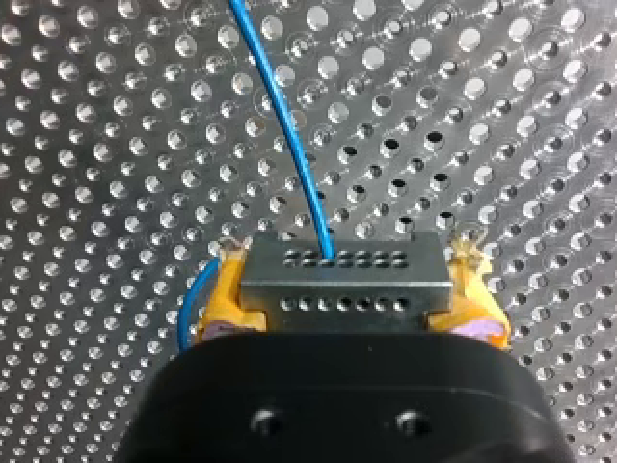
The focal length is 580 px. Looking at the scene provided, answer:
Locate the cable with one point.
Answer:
(288, 124)

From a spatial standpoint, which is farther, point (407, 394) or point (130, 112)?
point (130, 112)

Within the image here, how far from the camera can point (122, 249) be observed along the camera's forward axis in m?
0.318

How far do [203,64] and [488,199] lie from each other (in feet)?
0.473

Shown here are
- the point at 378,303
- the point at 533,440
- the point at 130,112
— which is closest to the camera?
the point at 533,440

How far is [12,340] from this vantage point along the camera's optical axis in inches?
14.36

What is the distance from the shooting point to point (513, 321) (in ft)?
0.965

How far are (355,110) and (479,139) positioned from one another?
0.057 metres

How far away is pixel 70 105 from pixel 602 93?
0.792ft

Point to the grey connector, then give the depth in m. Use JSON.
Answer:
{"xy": [342, 261], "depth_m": 0.130}

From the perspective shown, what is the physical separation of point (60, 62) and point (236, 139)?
88 mm

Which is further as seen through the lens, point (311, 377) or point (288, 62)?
point (288, 62)

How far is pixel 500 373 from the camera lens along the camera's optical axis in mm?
84

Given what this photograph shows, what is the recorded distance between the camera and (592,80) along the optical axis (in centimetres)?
23.5

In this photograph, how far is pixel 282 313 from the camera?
128mm

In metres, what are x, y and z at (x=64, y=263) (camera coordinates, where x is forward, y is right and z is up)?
(0.329, -0.133, -0.018)

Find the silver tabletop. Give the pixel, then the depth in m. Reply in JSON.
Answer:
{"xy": [563, 145], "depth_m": 0.249}

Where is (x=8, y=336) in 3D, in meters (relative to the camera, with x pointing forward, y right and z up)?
(0.364, -0.181, -0.064)

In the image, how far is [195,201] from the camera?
11.66 inches

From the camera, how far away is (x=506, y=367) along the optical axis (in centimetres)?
8.6
